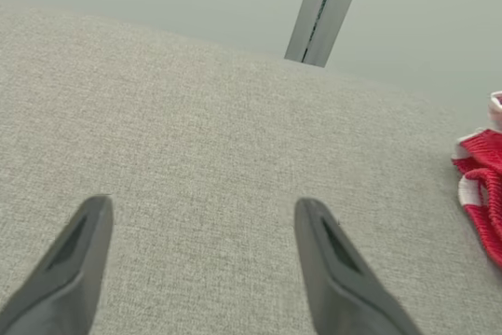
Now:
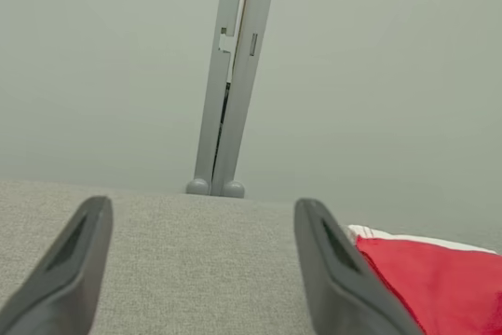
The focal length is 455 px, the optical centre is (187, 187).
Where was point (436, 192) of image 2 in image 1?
out of view
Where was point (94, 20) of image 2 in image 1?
out of view
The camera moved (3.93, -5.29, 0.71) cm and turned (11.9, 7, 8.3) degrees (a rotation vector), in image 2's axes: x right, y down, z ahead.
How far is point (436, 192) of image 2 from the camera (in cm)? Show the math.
Same point in image 1: out of view, so can't triangulate
Estimated depth ≈ 89.5 cm
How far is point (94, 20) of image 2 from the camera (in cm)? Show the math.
Same point in image 1: out of view, so can't triangulate
Estimated depth ≈ 69.6 cm
